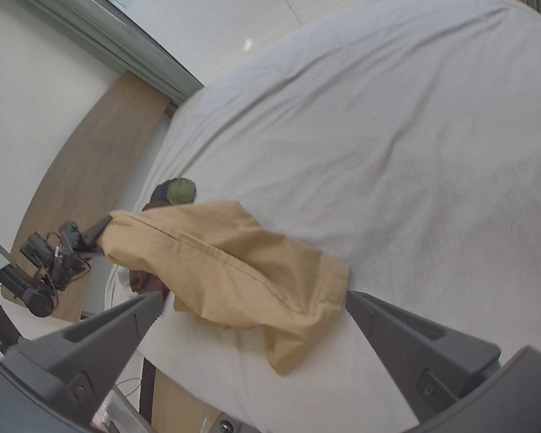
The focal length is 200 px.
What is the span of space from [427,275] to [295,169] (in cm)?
30.2

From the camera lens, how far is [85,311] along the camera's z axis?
65.8cm

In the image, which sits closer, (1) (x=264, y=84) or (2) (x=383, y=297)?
(2) (x=383, y=297)

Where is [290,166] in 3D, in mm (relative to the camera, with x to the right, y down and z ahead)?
(44, -107, 419)

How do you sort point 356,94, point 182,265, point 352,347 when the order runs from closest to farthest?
point 352,347 < point 182,265 < point 356,94

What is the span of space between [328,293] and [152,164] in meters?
1.242

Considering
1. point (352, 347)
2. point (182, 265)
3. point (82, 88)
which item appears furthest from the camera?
point (82, 88)

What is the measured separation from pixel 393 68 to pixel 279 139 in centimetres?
33.6

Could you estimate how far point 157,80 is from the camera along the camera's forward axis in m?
1.008

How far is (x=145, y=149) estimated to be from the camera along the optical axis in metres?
1.060

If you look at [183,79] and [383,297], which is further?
[183,79]

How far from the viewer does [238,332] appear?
1.103 feet

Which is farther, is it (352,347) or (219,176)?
(219,176)

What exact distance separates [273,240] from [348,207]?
13.5 cm

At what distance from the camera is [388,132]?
315 mm

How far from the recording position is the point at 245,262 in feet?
0.987

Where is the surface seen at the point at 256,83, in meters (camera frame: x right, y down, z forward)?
(-0.050, -0.535, 0.690)

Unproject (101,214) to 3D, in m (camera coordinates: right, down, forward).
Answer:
(-0.831, 0.010, 0.781)

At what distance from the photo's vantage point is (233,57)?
3.352 ft

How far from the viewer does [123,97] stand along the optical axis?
2.966 ft

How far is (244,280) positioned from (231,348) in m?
0.168

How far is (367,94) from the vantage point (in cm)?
37.0

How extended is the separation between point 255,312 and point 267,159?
1.139 ft
